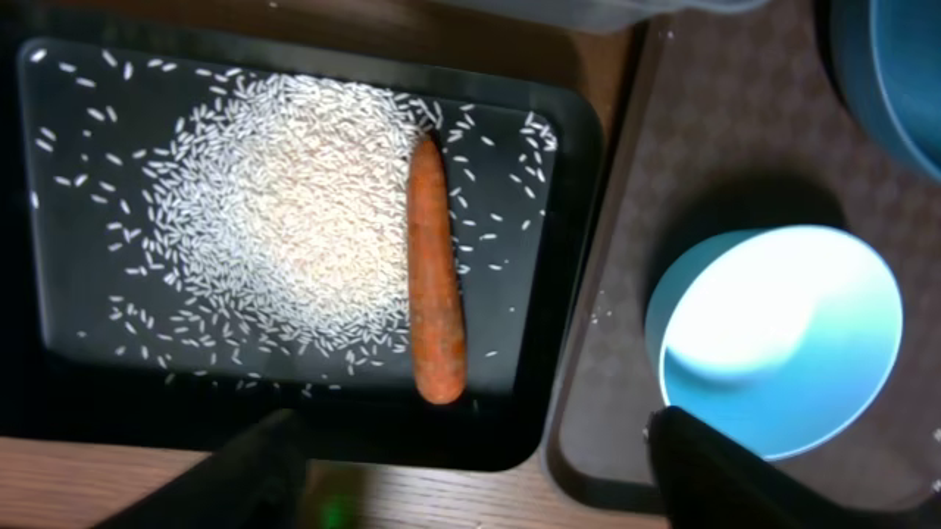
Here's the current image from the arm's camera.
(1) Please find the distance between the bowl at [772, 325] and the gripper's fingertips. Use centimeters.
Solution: 24.1
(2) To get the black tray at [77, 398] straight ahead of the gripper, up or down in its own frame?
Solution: down
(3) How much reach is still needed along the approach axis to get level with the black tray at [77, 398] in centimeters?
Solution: 11.9
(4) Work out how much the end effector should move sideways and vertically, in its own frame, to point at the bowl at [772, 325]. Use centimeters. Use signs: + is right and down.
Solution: 16.9, 7.6
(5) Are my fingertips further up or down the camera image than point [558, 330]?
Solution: down
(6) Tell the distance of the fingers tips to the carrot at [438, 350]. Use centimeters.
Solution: 13.8
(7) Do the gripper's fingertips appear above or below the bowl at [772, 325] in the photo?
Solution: below
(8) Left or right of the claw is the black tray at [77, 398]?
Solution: left
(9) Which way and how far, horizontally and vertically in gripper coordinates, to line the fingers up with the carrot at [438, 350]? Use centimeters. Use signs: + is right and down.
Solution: -1.7, 6.7
